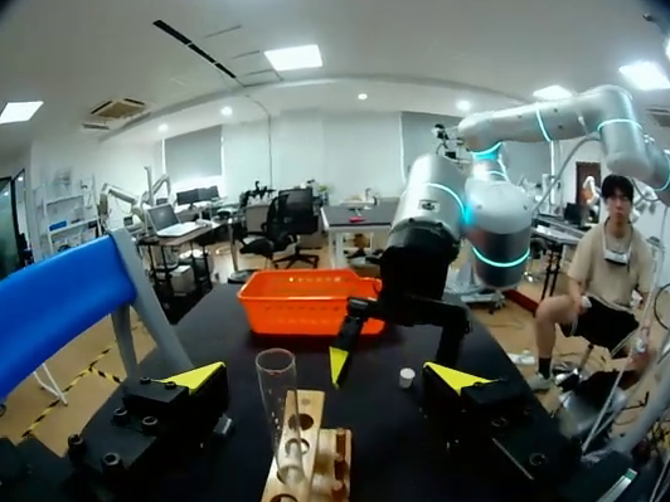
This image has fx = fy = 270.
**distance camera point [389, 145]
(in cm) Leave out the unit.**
487

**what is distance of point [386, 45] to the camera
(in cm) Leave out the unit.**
226

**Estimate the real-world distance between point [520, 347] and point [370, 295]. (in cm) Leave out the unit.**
164

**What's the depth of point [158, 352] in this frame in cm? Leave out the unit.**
42

